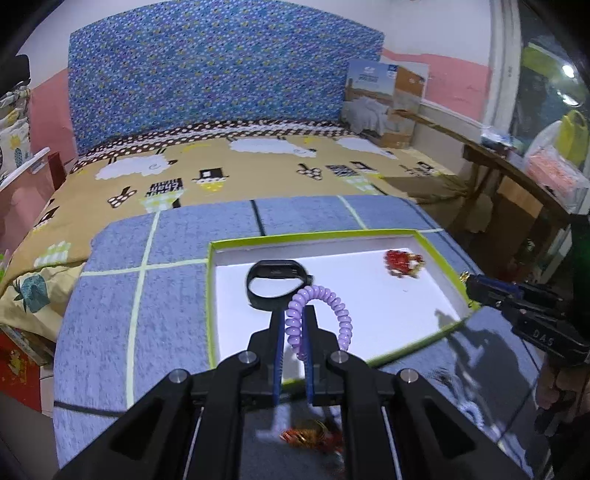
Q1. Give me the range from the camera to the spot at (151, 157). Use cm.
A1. 69.4 centimetres

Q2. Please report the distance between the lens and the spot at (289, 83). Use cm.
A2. 105.1 centimetres

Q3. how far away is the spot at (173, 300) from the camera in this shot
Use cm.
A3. 20.4 centimetres

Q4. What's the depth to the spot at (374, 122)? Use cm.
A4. 106.3 centimetres

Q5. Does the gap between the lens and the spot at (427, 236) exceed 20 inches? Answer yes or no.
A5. no

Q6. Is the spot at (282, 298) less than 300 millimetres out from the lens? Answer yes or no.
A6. yes

